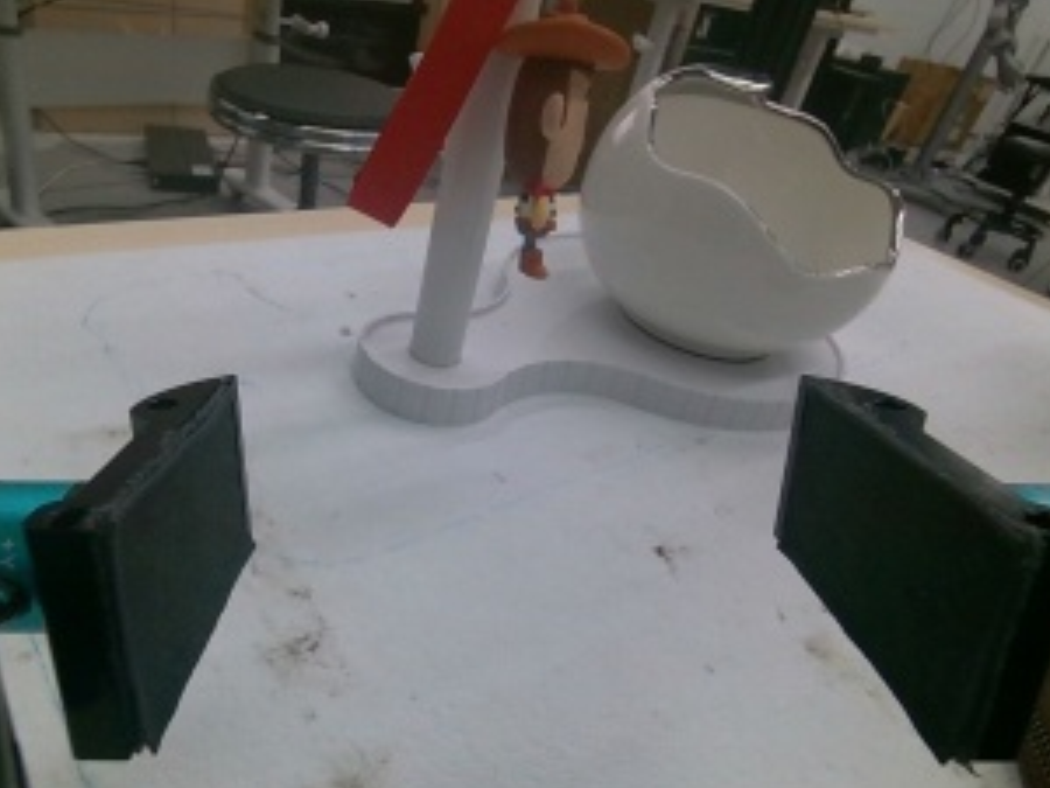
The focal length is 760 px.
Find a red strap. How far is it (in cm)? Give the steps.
Location: (407, 145)
Endpoints: (408, 88), (457, 115)
Apparent span = sqrt((457 - 408)**2 + (115 - 88)**2) = 56 px
True span ~ 1.6 cm
Distance = focal length * true span / apparent span = 760 * 1.6 / 56 = 21.7 cm
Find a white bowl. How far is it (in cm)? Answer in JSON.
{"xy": [740, 229], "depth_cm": 27.5}
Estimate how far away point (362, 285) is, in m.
0.361
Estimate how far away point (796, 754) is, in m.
0.185
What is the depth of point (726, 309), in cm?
29.7
